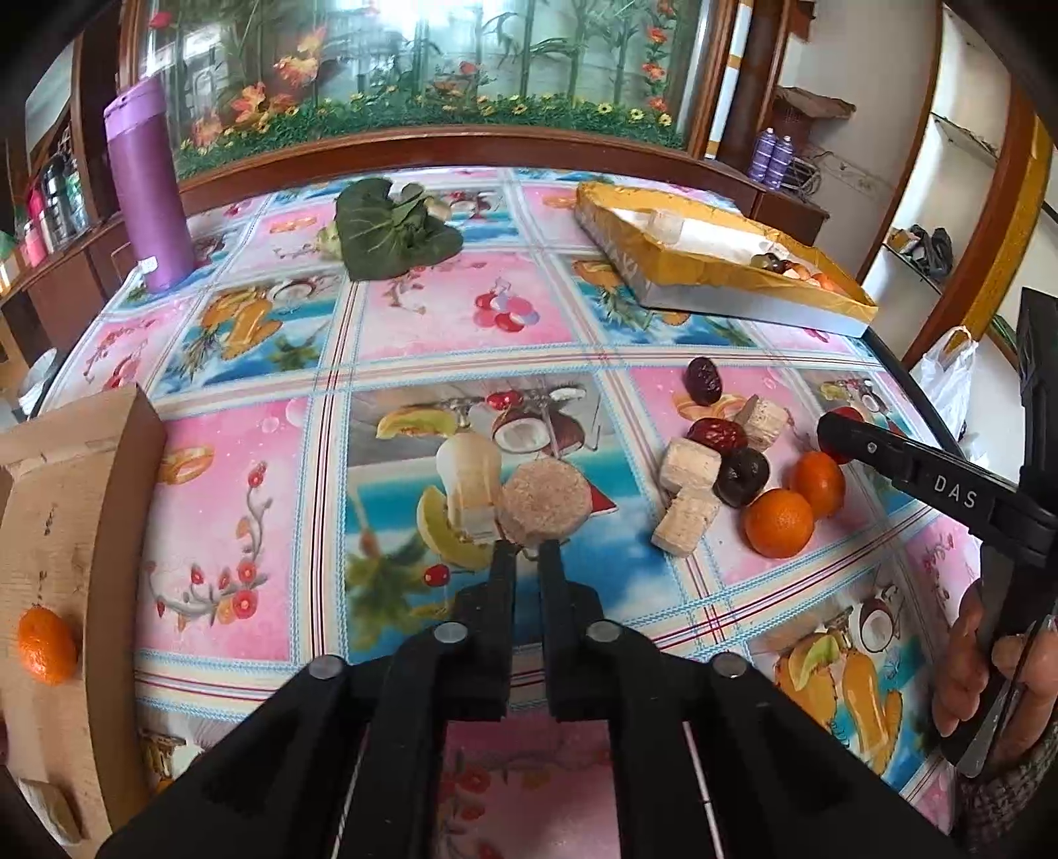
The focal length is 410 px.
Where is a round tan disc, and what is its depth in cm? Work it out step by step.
Position in the image: (545, 507)
Endpoints: (512, 474), (571, 533)
Size in the image = √((571 − 512)² + (533 − 474)²) = 83 px
Real size ≈ 3.0 cm
Depth = focal length × real size / size in the image = 410 × 3.0 / 83 = 14.8 cm
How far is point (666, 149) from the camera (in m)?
1.015
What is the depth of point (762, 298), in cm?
26.0
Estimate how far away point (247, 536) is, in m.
0.135
